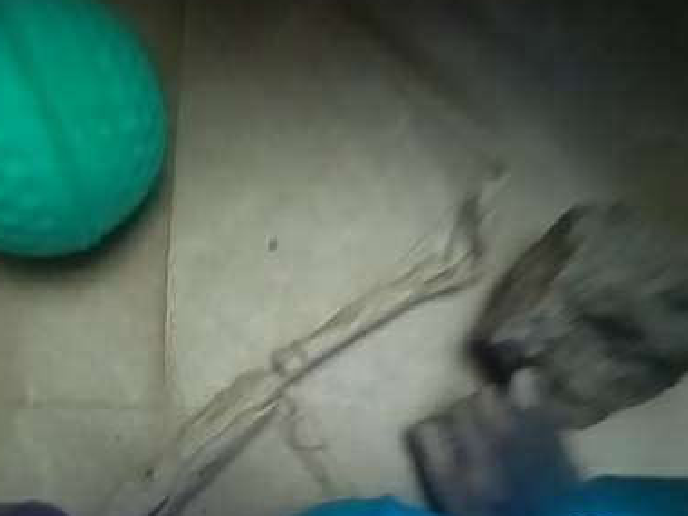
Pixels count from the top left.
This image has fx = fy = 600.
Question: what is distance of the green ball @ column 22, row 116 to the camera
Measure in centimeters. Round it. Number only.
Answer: 7

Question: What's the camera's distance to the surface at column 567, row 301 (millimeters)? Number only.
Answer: 85

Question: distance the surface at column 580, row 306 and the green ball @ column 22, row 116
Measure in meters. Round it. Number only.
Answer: 0.08

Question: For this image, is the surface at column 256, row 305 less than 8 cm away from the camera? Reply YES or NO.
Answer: NO

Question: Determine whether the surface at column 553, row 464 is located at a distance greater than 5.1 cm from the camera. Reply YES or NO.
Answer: YES

